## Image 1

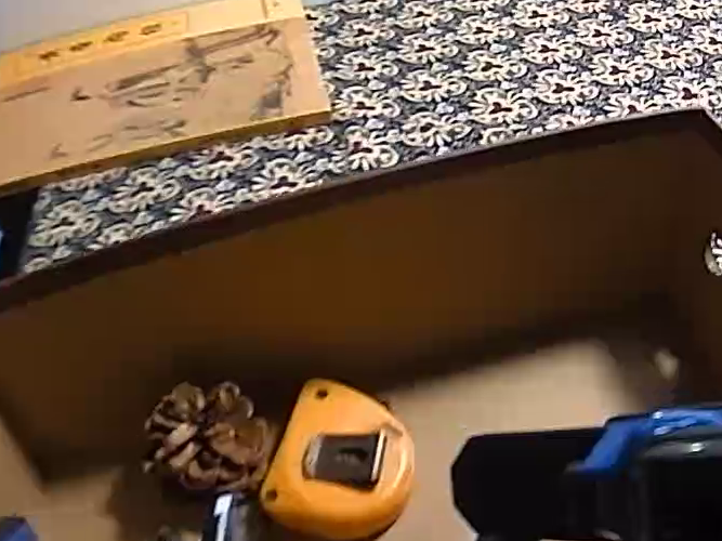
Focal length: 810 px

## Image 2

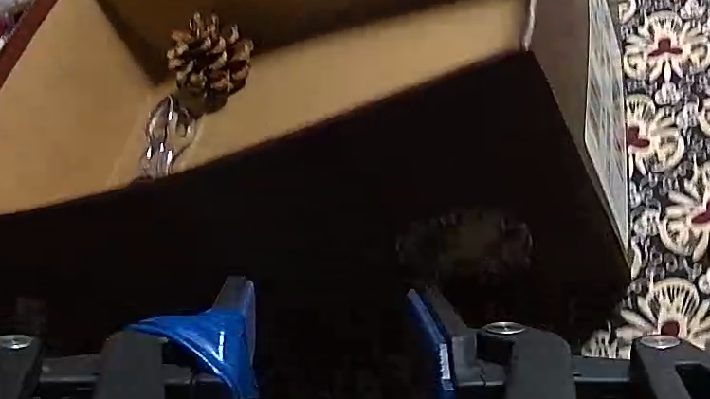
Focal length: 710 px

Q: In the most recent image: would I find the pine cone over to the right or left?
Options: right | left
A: left
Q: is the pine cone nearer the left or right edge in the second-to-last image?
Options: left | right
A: left
